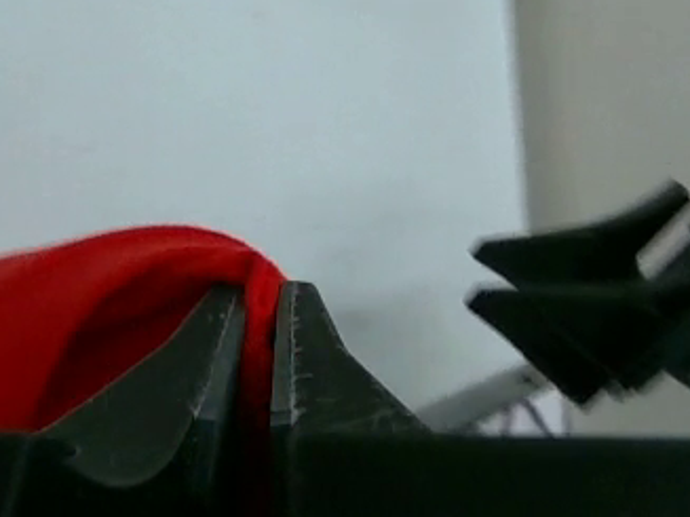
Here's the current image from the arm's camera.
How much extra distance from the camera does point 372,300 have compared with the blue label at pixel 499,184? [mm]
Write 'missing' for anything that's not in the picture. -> missing
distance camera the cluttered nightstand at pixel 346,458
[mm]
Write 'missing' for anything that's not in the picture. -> missing
